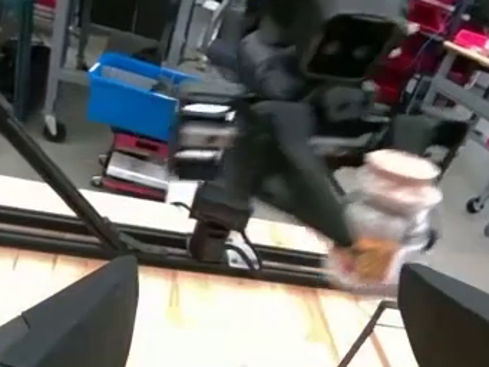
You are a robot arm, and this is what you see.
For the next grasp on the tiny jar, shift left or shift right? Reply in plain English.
Right!

